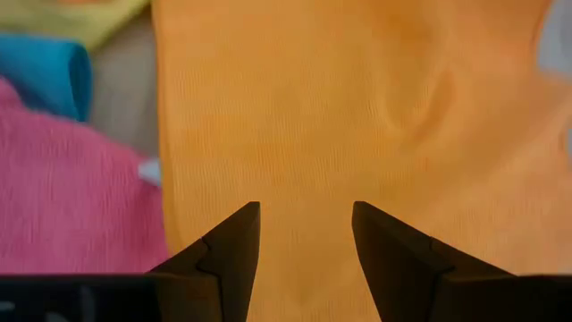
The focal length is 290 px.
Input: Would turning the camera right swing it away from or toward the pink towel located at column 82, row 218?
Output: away from
Input: Which side of the pink towel located at column 82, row 218 would you tap to send it toward the middle of the picture, left or right?
Output: left
